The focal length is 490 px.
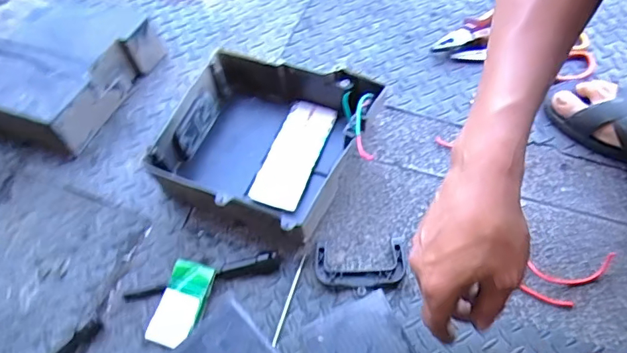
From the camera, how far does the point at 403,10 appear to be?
804mm

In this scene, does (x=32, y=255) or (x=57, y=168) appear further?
(x=57, y=168)

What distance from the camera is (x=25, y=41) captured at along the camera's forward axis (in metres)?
0.746

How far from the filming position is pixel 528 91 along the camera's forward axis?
0.332m

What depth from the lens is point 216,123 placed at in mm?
730

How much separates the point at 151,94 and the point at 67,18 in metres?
0.174

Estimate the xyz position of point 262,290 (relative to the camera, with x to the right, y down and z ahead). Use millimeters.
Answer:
(-65, 144, 615)

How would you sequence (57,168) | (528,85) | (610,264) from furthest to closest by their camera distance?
(57,168), (610,264), (528,85)

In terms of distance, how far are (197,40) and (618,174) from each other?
2.220ft

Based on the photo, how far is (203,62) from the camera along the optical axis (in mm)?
818

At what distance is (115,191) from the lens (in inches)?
27.49

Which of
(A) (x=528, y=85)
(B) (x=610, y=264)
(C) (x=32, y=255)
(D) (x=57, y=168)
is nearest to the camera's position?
(A) (x=528, y=85)

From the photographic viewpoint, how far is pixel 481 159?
1.099 ft

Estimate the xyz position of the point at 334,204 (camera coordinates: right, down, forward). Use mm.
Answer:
(28, 38, 659)

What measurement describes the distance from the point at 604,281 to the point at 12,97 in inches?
31.90

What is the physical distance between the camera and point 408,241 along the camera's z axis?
0.626 m

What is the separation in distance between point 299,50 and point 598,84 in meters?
0.439

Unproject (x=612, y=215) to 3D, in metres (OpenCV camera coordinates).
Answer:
(0.377, 0.050, 0.614)

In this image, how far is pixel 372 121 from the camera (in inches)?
27.87

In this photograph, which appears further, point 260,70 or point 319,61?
point 319,61

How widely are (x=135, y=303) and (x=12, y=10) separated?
529 mm

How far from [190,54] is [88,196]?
29.3cm

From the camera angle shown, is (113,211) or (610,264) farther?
(113,211)
